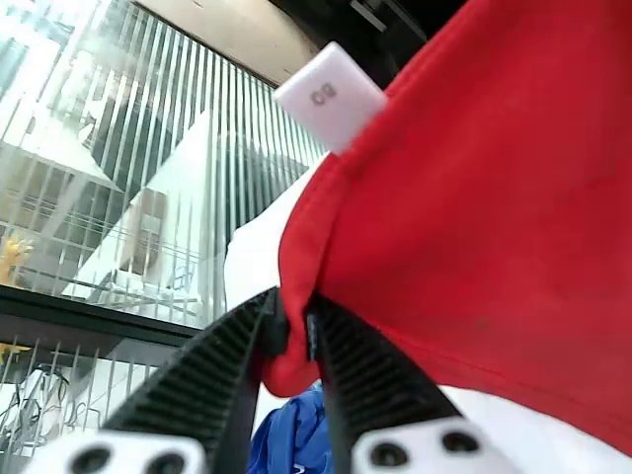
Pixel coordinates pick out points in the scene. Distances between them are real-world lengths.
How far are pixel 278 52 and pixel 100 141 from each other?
3.632 ft

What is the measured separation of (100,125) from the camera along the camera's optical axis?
3.771ft

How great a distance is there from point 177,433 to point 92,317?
0.76m

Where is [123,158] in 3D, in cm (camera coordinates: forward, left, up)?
(114.3, 49.0, 19.9)

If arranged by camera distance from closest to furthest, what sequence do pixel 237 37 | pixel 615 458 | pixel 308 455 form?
1. pixel 615 458
2. pixel 308 455
3. pixel 237 37

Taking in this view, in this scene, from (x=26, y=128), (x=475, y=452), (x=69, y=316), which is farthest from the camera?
(x=26, y=128)

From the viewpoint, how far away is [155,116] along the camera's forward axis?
4.304 ft

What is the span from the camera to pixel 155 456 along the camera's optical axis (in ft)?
0.23

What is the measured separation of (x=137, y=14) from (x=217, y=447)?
1.78 meters

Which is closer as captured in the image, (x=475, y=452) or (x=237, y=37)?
(x=475, y=452)

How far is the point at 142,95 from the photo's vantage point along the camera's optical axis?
132.6 centimetres

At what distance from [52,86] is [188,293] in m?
0.63

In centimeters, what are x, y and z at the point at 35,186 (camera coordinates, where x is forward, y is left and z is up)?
(92.9, 58.3, 10.5)

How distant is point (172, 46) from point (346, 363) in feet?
5.63

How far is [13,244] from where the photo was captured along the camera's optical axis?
0.82m

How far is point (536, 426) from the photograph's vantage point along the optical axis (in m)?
0.33

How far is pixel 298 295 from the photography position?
0.418ft

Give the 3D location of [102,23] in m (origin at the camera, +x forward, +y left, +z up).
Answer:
(1.383, 0.661, 0.660)

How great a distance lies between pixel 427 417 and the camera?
83 mm

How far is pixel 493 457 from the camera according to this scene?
0.234 feet

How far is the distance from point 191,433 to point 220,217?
1.18 metres

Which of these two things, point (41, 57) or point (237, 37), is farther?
point (237, 37)

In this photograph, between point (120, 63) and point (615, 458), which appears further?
point (120, 63)
